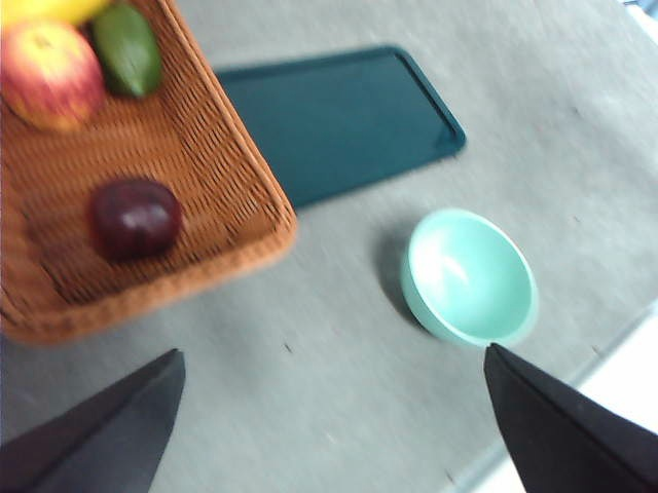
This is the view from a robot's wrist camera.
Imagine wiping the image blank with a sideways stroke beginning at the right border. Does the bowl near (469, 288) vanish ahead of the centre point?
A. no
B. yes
B
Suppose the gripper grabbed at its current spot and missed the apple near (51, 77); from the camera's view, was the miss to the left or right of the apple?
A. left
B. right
B
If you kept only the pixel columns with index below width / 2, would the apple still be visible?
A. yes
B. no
A
